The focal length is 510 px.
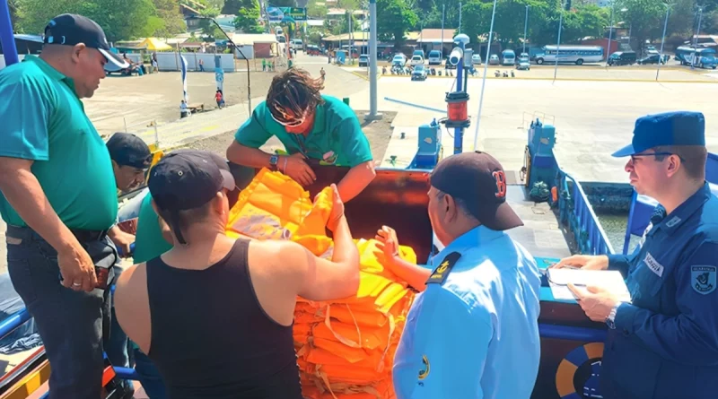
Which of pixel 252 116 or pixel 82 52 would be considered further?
pixel 252 116

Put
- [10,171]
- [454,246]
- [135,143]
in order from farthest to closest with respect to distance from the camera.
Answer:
[135,143], [10,171], [454,246]

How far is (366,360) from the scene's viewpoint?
2.13 metres

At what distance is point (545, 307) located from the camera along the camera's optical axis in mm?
2371

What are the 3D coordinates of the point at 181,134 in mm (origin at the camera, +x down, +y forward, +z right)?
(-2712, 21000, -7337)

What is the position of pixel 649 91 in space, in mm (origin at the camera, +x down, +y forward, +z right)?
(-7318, 34188, 19565)

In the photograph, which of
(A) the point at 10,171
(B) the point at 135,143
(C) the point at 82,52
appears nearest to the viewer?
(A) the point at 10,171

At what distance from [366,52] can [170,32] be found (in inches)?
1152

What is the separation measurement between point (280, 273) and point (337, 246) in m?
0.54

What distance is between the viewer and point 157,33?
6619 cm

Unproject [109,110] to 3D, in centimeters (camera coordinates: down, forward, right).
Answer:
(-492, 2811, -1385)

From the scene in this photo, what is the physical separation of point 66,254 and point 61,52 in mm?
1038

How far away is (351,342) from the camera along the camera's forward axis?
212cm

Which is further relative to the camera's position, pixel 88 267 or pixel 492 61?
pixel 492 61

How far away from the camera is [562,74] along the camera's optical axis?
153ft

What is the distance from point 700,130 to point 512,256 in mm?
1078

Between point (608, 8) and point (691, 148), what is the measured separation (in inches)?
3349

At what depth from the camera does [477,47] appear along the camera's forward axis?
67.1 metres

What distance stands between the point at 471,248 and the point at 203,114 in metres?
26.1

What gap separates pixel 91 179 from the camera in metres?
2.57

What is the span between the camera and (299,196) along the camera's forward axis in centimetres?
274

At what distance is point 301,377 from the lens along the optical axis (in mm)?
2311

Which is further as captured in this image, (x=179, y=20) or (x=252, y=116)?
(x=179, y=20)
